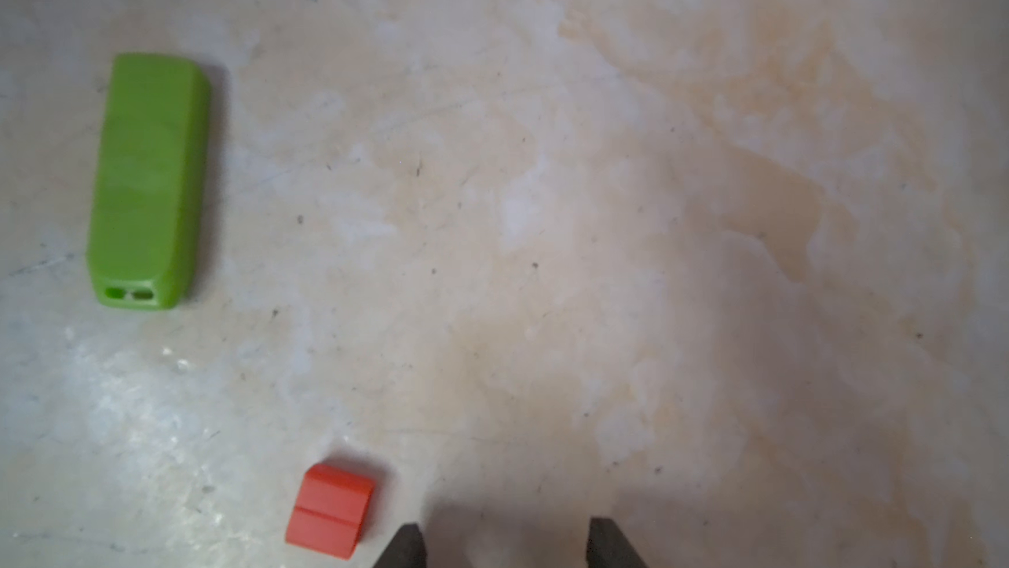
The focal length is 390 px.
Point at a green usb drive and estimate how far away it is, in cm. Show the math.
Location: (141, 252)
Edges: (135, 307), (163, 55)
Size in the image = √((163 − 135)² + (307 − 55)²) = 254 px
True size ≈ 5.9 cm
Distance = focal length × true size / size in the image = 390 × 5.9 / 254 = 9.1 cm
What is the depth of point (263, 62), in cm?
10.6
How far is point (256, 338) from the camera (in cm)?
10.1
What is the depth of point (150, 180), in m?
0.09
